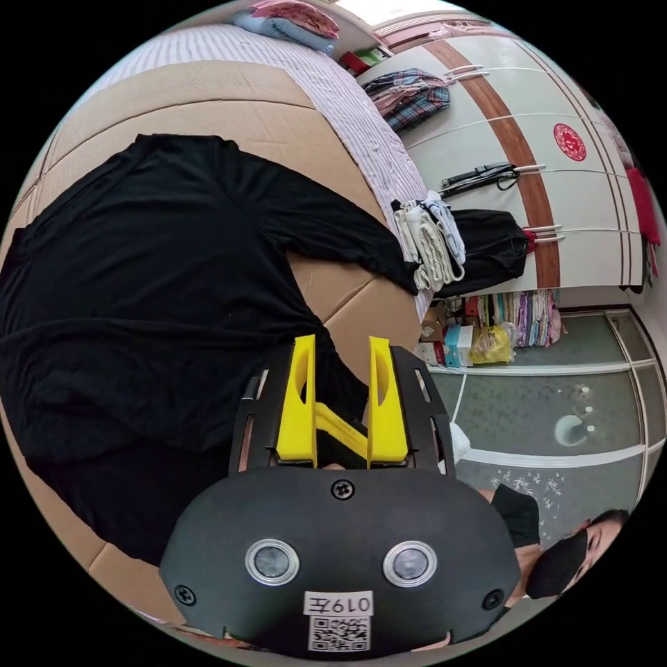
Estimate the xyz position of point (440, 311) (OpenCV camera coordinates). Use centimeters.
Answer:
(143.7, -38.1, 248.6)

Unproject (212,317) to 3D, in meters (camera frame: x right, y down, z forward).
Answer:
(-0.170, -0.029, 0.236)

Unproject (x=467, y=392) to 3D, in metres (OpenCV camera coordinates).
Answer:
(1.633, 0.672, 2.079)

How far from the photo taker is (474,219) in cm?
138.9

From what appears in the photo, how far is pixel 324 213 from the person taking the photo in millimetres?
382

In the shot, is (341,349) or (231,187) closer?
(231,187)

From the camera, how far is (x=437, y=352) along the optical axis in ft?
8.294

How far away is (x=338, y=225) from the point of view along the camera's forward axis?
15.99 inches

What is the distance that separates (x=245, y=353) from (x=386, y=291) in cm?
42.3

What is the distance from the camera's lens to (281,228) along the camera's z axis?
303 millimetres

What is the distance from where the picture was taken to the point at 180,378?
20.2cm

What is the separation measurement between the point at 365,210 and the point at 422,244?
12.44 inches

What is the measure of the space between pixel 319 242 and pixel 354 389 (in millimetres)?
317

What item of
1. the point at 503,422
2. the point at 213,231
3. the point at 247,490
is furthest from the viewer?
the point at 503,422

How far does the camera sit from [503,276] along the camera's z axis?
4.882 ft

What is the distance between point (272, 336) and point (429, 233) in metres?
0.694

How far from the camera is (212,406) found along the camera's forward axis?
9.02 inches

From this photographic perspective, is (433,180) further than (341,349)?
Yes

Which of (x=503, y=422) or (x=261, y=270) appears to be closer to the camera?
(x=261, y=270)

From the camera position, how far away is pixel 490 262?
148.6 centimetres

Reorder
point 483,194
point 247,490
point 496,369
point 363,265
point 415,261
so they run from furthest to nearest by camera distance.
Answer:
point 496,369 > point 483,194 > point 415,261 > point 363,265 > point 247,490

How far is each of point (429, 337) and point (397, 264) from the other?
2162 mm

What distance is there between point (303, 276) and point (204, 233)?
0.185 metres
